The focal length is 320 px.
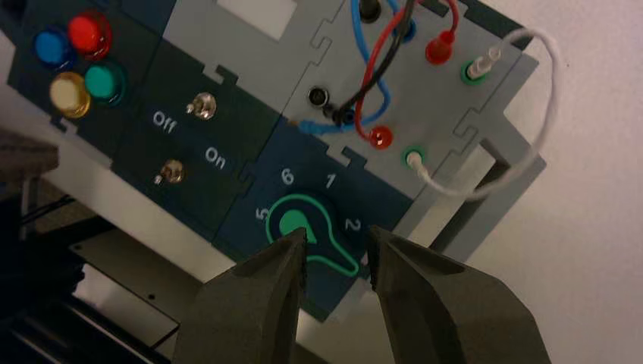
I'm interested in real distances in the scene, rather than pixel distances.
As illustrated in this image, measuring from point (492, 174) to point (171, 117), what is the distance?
0.211m

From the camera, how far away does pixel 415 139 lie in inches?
7.45

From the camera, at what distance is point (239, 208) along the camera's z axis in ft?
0.733

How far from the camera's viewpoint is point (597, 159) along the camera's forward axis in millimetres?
243

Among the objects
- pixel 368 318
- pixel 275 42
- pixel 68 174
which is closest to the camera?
pixel 275 42

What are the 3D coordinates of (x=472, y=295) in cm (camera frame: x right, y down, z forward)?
(3.6, 2.7, 7.5)

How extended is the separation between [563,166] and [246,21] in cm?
25.7

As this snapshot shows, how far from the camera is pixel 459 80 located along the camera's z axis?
178 millimetres

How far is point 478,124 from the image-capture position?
0.590 feet

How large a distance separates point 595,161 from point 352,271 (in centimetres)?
21.0

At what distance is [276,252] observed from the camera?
10.6cm

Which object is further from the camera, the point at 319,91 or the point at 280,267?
the point at 319,91

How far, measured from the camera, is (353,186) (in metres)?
0.203

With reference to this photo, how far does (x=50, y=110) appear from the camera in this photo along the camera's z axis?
9.71 inches

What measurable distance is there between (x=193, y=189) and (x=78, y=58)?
12.8 centimetres

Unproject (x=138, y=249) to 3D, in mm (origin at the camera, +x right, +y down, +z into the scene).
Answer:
(-315, 119, 555)

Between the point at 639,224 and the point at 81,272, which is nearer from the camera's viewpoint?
the point at 639,224
